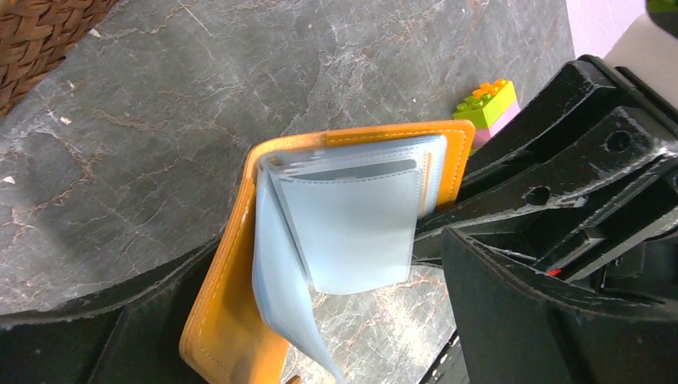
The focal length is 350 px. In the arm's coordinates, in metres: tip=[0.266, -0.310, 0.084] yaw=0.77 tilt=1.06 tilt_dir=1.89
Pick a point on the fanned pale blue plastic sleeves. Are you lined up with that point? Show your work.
Fanned pale blue plastic sleeves: pixel (352, 225)
Where the gripper would land if lowered straight down: (340, 236)
Error right in the image ≈ 0.001 m
Error up in the image ≈ 0.004 m
Image right, in the arm's axes = (cos(yaw), sin(yaw)) = (cos(0.77), sin(0.77)) = (0.718, 0.696)
Image up, in the arm's axes = (-sin(yaw), cos(yaw)) = (-0.696, 0.718)
Move = error right × image right + error up × image up = 0.001 × (0.718, 0.696) + 0.004 × (-0.696, 0.718) = (-0.002, 0.004) m
Goal = tip + move = (0.266, -0.310) + (-0.002, 0.004) = (0.264, -0.306) m
Distance to move = √((-0.002)² + 0.004²) = 0.004 m
Lined up (within 0.02 m)? 0.004 < 0.02, so yes
